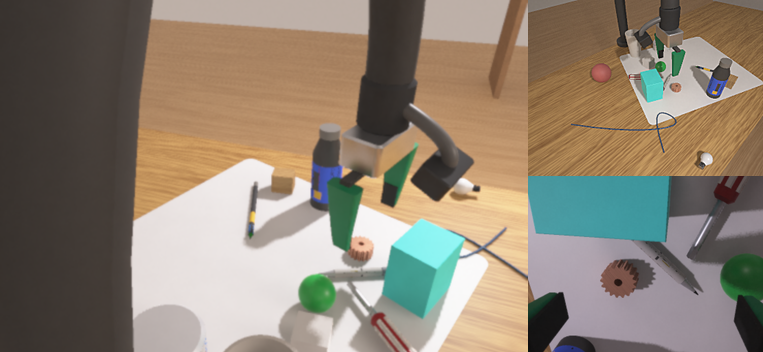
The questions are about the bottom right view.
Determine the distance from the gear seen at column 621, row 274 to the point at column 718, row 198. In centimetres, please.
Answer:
Roughly 10.3 centimetres.
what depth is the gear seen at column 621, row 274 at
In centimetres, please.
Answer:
Roughly 17.8 centimetres.
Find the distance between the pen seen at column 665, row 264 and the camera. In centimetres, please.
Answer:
Roughly 17.6 centimetres.
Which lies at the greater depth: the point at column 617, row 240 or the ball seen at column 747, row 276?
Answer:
The point at column 617, row 240.
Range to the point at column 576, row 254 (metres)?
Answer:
Roughly 0.195 metres.
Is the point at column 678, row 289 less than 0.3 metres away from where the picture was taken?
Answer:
Yes.
